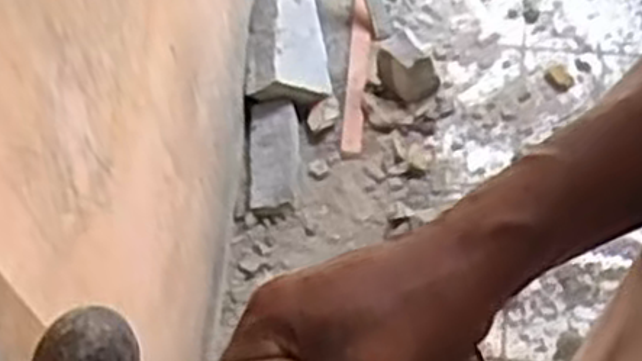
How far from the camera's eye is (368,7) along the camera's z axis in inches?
69.20

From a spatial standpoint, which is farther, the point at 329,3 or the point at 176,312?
the point at 329,3

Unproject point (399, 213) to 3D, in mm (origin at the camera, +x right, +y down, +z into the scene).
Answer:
(122, 52, 1620)

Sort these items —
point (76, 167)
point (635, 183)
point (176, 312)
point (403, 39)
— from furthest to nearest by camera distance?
point (403, 39)
point (176, 312)
point (76, 167)
point (635, 183)

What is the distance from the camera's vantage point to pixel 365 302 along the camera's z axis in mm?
389

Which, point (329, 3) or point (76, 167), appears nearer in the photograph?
point (76, 167)

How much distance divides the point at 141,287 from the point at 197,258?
8.41 inches

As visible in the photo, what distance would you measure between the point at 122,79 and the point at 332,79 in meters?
0.714

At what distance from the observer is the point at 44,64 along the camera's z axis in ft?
2.826

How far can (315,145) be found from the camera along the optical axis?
5.552 ft

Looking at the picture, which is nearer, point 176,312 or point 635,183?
point 635,183

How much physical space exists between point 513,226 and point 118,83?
69.9cm

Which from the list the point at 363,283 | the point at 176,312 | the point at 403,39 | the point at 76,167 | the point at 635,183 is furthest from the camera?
the point at 403,39

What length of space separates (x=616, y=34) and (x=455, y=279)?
145.7 cm

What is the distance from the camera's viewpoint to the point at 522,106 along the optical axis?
1.683 meters

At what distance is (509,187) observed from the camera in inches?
16.42

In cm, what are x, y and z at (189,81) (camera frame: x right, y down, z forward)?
(-16.5, -12.4, 132.2)

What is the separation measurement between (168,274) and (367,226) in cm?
40.7

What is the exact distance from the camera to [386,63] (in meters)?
1.693

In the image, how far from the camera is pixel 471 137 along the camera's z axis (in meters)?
1.668

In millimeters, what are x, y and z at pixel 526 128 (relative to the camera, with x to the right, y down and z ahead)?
(331, -84, 1665)

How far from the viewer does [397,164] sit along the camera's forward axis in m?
1.660

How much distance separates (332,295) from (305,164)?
50.45 inches
